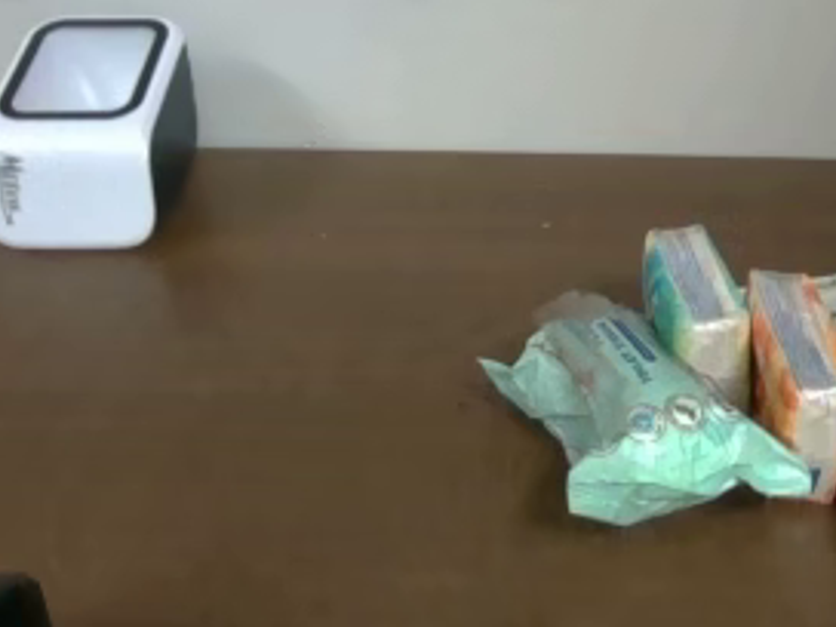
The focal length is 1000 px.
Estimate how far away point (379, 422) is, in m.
0.394
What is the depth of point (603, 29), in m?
0.604
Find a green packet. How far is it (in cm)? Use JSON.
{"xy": [662, 444], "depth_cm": 31.8}
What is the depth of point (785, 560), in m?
0.332
